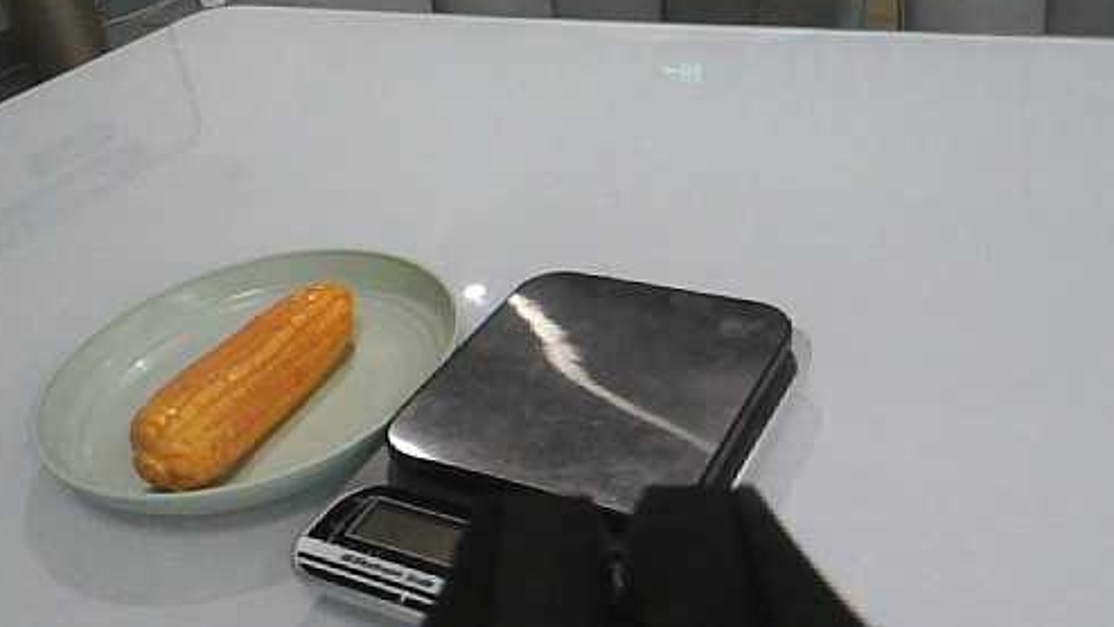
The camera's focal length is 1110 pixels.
How wide does the hand have to open to take the corn?
Options: 4.4 cm | 10.4 cm | 16.0 cm | 6.7 cm
4.4 cm
